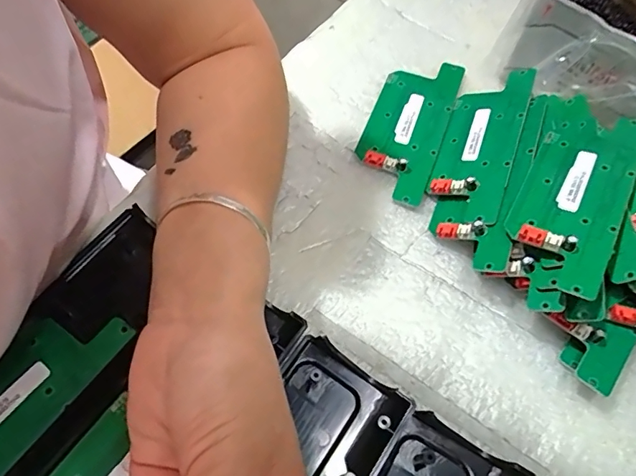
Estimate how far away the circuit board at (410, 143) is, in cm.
34.5
